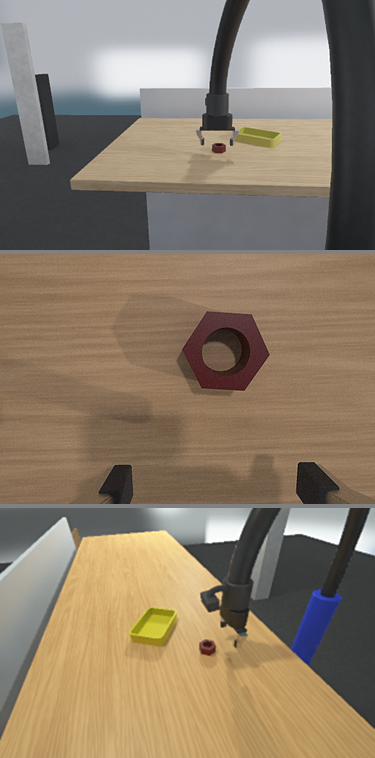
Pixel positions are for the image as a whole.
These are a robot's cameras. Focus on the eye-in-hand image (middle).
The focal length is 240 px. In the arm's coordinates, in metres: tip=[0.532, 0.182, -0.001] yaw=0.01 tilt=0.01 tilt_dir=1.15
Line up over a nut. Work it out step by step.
Nut: pixel (247, 358)
Going straight down, the gripper lands at: (208, 442)
Offset right in the picture ≈ 0.020 m
Offset up in the picture ≈ 0.053 m
Picture right, in the arm's axes = (cos(yaw), sin(yaw)) = (cos(0.01), sin(0.01)) = (1.000, 0.010)
Picture up, in the arm's axes = (-sin(yaw), cos(yaw)) = (-0.010, 1.000)
Move = offset right × picture right + offset up × picture up = 0.020 × (1.000, 0.010) + 0.053 × (-0.010, 1.000) = (0.019, 0.053) m
Target = tip + move = (0.532, 0.182) + (0.019, 0.053) = (0.551, 0.235) m
Length of the move = √(0.019² + 0.053²) = 0.056 m
Lined up before the move (within 0.02 m)? 0.056 ≥ 0.02, so no
